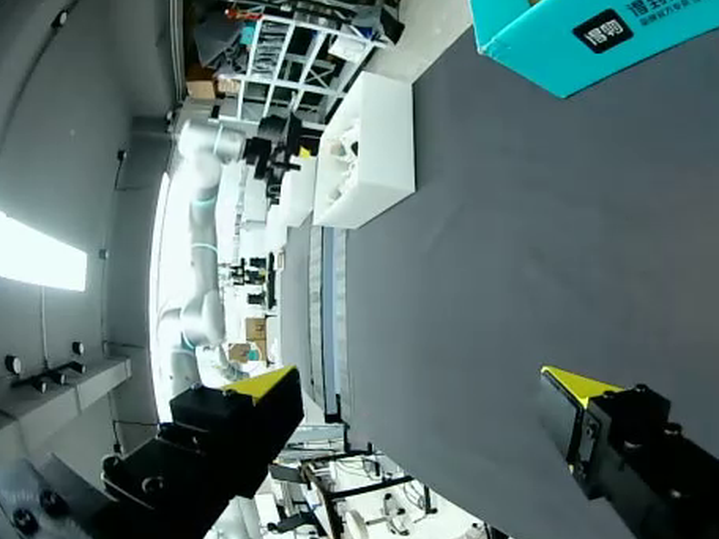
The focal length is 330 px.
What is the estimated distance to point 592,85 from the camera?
0.971ft

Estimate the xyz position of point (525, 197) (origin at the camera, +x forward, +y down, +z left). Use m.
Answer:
(0.419, -0.102, -0.234)

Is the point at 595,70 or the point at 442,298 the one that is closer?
the point at 595,70

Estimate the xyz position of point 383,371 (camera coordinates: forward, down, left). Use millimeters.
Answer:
(837, 266, -58)

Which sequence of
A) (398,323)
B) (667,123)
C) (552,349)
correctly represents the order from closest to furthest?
(667,123) → (552,349) → (398,323)

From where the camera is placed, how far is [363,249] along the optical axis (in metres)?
0.993

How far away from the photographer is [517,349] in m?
0.425

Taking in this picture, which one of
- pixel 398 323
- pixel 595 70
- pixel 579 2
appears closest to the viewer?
pixel 579 2

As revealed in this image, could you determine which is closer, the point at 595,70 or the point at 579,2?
the point at 579,2

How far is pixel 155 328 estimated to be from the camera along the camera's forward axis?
4193mm

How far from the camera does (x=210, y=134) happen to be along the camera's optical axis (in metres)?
0.797

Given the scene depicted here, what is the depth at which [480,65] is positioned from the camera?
1.671ft

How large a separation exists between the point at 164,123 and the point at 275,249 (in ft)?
11.139

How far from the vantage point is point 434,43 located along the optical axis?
211.8cm

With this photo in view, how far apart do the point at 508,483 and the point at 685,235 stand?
1.441 ft

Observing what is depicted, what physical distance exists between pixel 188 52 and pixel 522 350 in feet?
17.832

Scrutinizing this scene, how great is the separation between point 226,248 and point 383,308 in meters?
4.280

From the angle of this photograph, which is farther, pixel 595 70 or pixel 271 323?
pixel 271 323

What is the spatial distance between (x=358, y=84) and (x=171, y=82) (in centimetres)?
487.1

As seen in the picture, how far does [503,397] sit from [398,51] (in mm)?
3224

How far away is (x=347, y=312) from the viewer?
43.66 inches

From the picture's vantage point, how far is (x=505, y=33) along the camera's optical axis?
0.251m

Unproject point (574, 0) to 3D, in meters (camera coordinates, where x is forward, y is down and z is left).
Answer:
(0.180, -0.252, -0.185)
